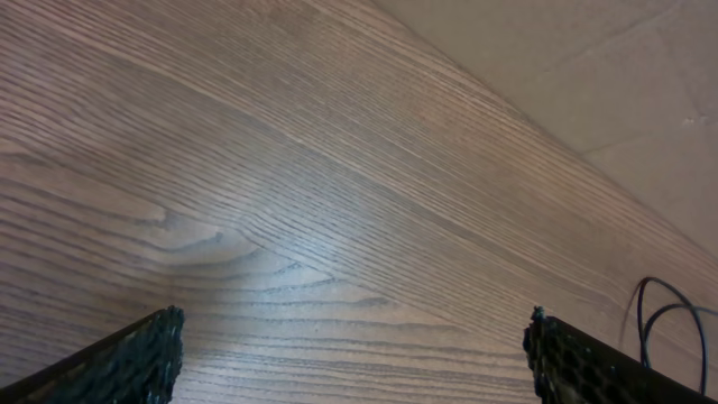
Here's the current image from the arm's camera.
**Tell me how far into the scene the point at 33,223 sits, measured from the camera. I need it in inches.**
The point at 33,223 sits about 8.5 inches away.

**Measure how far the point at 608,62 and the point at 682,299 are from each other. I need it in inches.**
Straight line: 16.4 inches.

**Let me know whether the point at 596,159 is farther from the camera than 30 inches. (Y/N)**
N

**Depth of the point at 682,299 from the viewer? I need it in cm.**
Roughly 53.0 centimeters.

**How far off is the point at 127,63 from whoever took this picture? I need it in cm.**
Estimated at 25.0 centimeters.

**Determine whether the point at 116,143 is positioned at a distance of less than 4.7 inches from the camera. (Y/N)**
N

